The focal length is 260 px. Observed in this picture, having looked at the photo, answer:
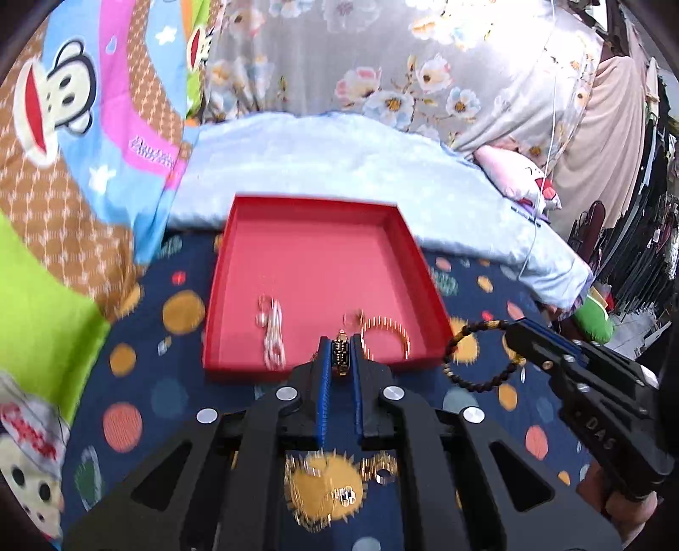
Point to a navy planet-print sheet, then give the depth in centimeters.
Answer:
(140, 373), 19.3 centimeters

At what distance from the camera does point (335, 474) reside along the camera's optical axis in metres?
0.173

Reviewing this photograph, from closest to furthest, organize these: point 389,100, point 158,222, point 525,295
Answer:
point 158,222
point 525,295
point 389,100

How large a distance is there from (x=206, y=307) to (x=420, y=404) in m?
0.273

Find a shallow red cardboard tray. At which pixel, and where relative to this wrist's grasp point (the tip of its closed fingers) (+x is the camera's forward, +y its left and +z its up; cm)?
(316,263), offset (20.8, 3.0, 5.1)

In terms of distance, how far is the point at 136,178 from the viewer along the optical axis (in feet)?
1.037

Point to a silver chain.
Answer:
(272, 331)

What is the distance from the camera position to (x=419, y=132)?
1.036 metres

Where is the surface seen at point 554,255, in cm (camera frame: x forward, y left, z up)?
(56.8, -62.7, 5.8)

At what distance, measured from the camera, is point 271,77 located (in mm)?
804

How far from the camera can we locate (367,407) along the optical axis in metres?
0.071

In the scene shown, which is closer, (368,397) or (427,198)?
(368,397)

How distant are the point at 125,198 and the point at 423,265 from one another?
43.8 cm

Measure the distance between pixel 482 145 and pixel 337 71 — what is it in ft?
2.422

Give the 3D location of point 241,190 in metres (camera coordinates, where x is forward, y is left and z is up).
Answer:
(0.420, 0.174, 0.149)

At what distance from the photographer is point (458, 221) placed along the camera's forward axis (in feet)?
1.718

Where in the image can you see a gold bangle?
(386, 337)

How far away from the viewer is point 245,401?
205 millimetres

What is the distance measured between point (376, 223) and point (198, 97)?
796mm

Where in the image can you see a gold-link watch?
(340, 356)

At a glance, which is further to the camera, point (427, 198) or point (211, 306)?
point (427, 198)

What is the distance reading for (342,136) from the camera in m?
0.878
